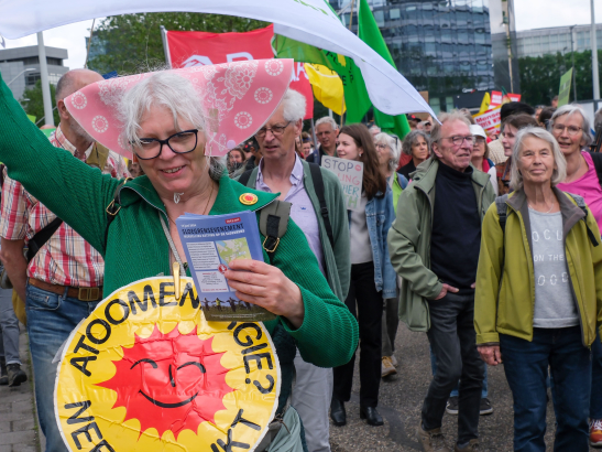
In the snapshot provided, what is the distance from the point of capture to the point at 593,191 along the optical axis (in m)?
4.55

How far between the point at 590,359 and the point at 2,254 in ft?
9.82

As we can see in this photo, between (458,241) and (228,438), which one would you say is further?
(458,241)

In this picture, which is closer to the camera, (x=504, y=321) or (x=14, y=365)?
(x=504, y=321)

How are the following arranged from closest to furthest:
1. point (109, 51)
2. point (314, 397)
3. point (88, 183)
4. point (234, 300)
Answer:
1. point (234, 300)
2. point (88, 183)
3. point (314, 397)
4. point (109, 51)

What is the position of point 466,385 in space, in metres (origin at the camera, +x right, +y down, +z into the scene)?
(1.05, 1.01, 4.43)

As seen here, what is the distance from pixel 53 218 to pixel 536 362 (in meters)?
2.50

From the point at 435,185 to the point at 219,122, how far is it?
2698 mm

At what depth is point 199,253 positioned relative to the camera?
1.54 metres

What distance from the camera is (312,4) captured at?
274cm

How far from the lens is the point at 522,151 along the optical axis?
3872 mm

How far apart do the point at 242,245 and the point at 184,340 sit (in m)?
0.36

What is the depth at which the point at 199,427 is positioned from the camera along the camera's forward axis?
1.68 meters

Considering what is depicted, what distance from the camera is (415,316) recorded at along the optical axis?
444cm

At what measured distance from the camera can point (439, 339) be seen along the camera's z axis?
4.39 m

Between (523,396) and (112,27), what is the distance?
22.7 metres

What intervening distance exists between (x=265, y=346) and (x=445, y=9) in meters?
66.1

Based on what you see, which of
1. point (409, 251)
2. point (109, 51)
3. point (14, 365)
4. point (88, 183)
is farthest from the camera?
point (109, 51)

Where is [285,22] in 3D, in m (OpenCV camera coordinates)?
(-0.05, -0.69, 2.40)

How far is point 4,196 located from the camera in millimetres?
3168

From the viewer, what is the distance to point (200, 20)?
22.2m

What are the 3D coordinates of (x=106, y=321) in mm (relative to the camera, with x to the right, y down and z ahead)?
(-487, 238, 1769)

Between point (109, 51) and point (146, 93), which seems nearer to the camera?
point (146, 93)
